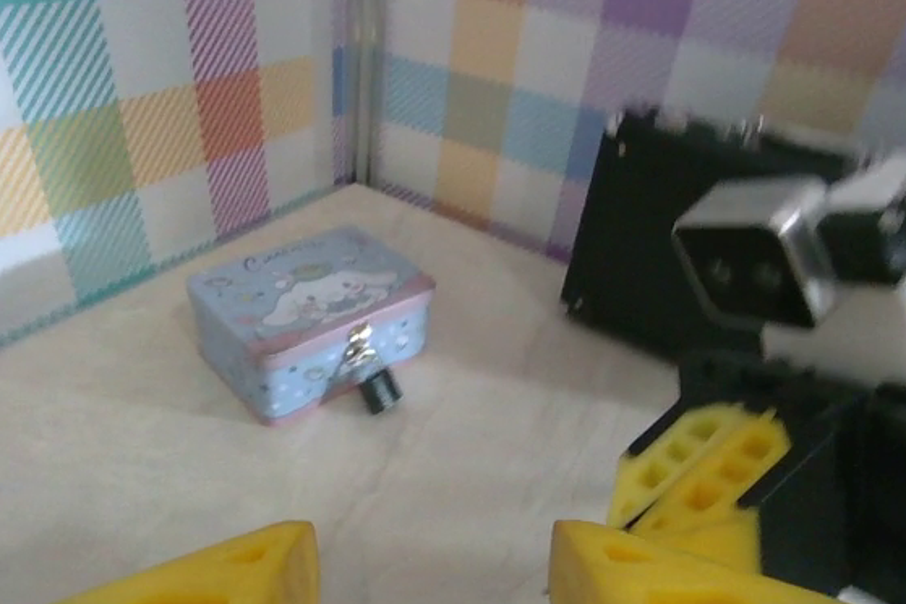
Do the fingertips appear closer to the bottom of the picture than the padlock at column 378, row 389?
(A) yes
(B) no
A
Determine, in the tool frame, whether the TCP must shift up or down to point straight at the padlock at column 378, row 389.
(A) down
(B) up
A
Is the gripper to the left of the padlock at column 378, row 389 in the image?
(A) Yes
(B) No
B
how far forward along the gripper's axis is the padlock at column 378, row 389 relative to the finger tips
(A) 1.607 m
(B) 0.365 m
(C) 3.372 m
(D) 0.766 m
B
